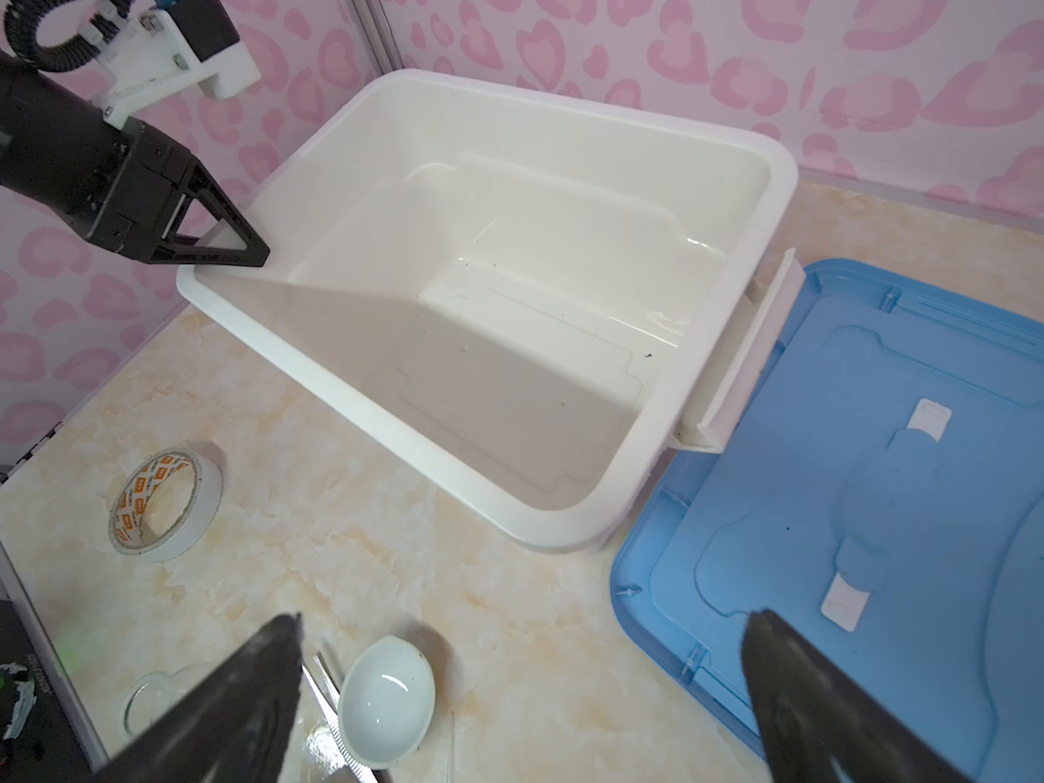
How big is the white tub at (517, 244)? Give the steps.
Actual size ≈ 23.1 cm
Edge pixels: (371, 435), (611, 106)
Size in pixels = √((611 - 371)² + (435 - 106)²) = 407 px
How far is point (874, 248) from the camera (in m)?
0.397
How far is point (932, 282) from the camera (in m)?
0.370
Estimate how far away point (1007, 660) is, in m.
0.250
